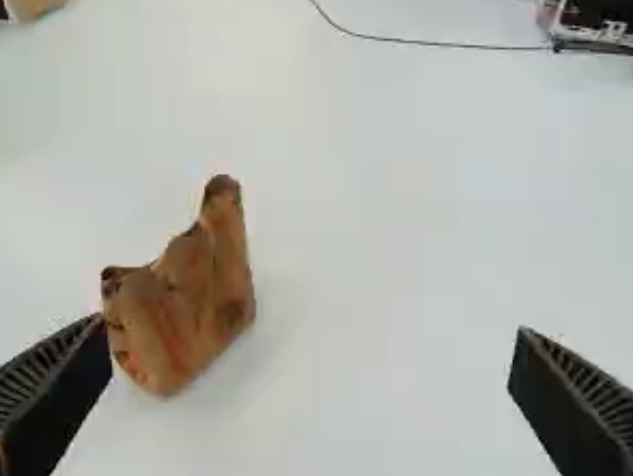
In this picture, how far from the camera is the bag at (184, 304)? ~39.0 inches
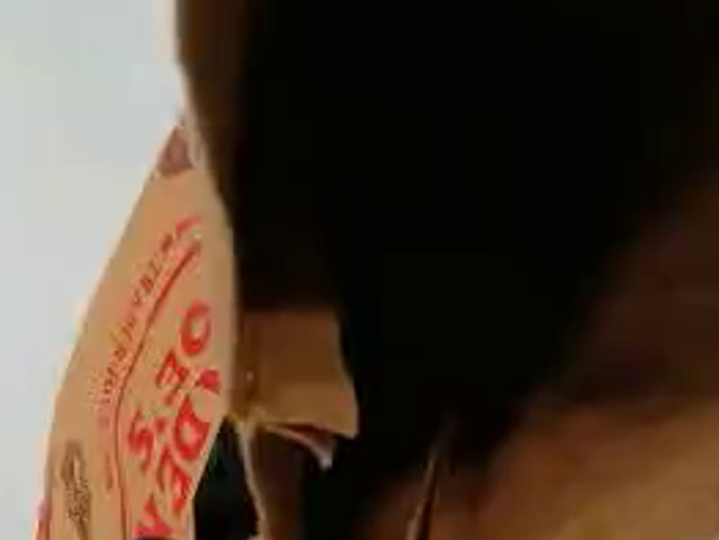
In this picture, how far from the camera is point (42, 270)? ~32.2 inches
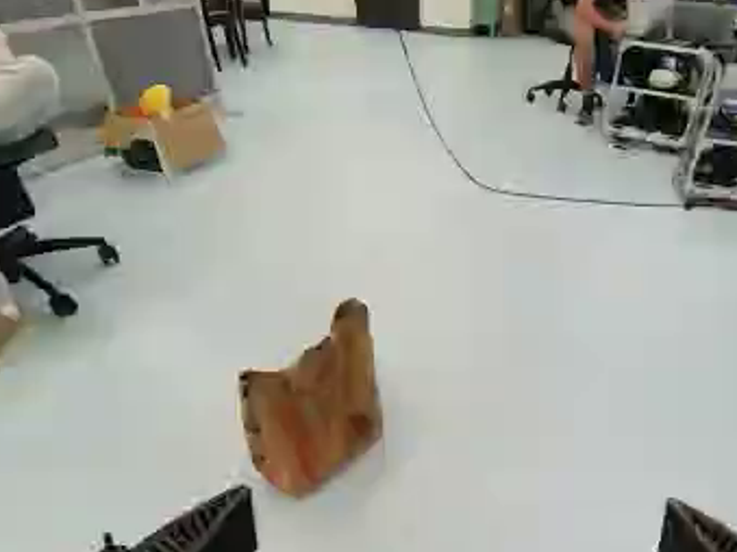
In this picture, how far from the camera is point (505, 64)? ~214.8 inches
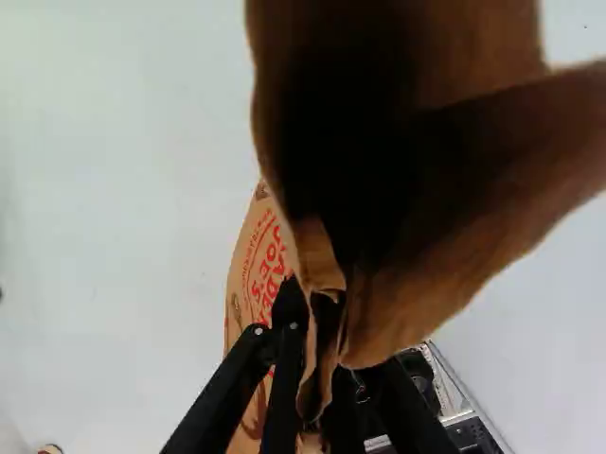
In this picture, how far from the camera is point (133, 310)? ~27.3 inches
